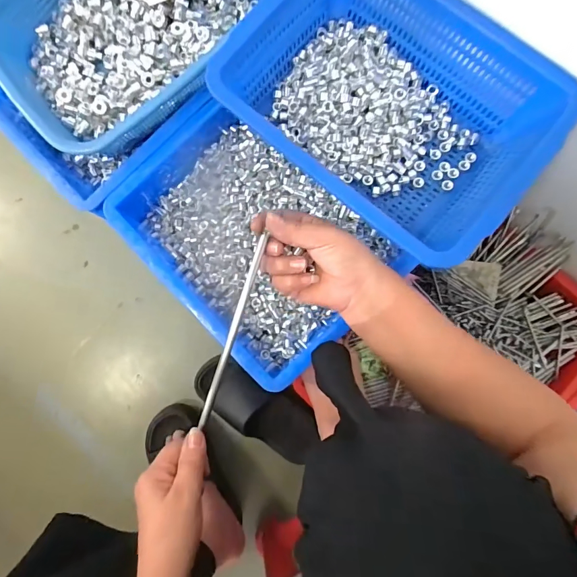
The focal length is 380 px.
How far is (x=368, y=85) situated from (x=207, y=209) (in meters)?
0.243

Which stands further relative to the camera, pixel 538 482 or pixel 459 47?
pixel 459 47

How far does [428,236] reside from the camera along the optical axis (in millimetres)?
425

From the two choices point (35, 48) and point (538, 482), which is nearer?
point (538, 482)

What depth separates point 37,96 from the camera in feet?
1.547

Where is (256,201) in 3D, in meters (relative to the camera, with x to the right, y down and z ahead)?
(-0.043, -0.114, 0.496)

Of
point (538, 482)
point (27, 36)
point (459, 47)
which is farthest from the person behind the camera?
point (27, 36)

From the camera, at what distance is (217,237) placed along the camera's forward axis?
50.9 centimetres

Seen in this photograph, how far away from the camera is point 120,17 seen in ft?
1.531

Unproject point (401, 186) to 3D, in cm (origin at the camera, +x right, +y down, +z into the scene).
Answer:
(12.9, -11.9, 46.2)

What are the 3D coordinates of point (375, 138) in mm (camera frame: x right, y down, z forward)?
(98, -172, 451)

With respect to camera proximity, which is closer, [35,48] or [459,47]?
[459,47]

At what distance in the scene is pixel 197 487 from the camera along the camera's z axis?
1.117ft

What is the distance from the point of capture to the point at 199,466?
349 millimetres

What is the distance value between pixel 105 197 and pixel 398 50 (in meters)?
0.382

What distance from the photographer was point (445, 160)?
0.477 m

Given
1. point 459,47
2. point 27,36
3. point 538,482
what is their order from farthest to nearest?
point 27,36
point 459,47
point 538,482

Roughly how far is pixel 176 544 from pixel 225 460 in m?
0.416

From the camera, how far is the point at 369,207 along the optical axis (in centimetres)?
37.2

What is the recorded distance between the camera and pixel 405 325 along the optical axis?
0.351 meters

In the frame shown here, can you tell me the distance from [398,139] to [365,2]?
157 mm

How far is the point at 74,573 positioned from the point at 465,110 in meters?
0.679

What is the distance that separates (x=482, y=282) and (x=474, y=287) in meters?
0.014
